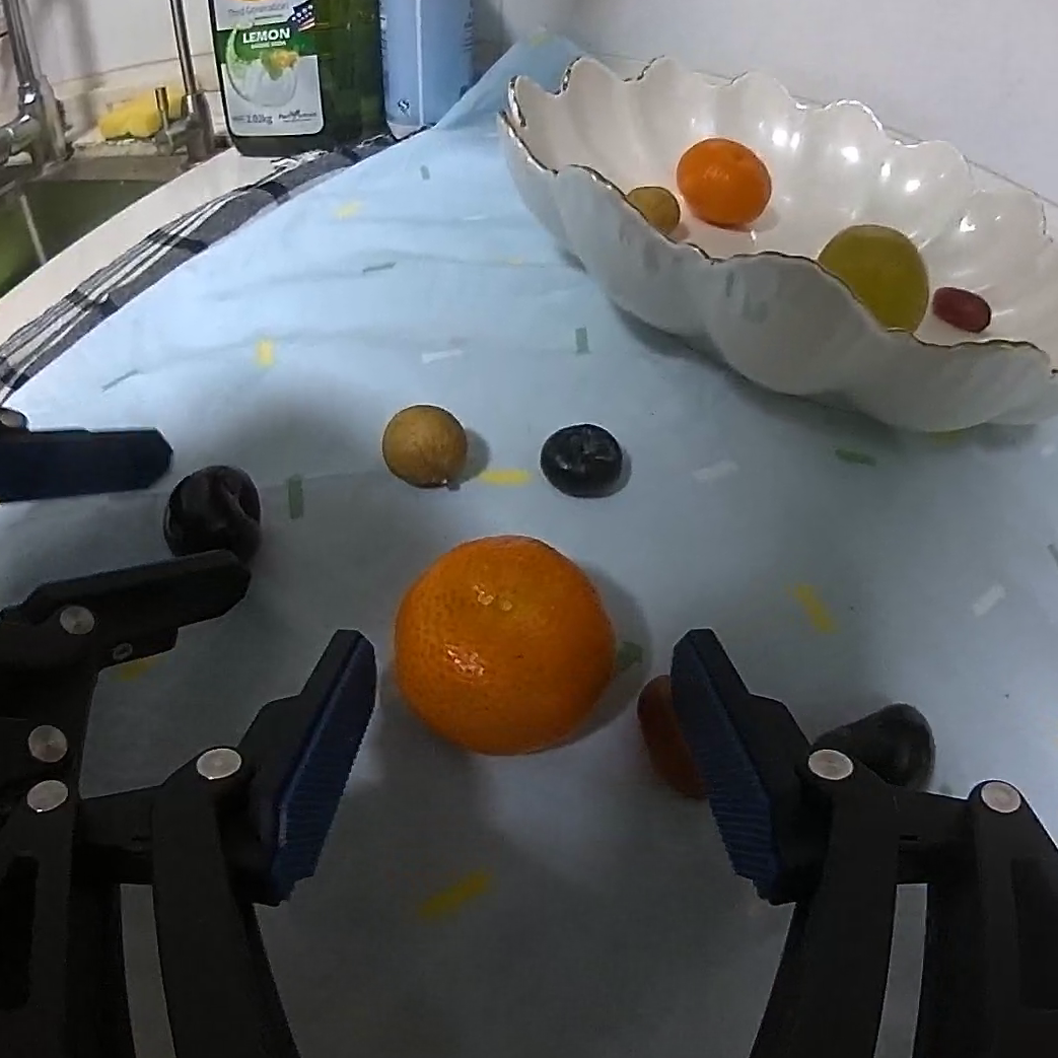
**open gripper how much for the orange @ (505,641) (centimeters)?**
4.2 centimetres.

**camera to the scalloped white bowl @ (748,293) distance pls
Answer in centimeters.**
14.6 centimetres.

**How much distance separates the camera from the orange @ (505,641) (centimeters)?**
11.0 centimetres.

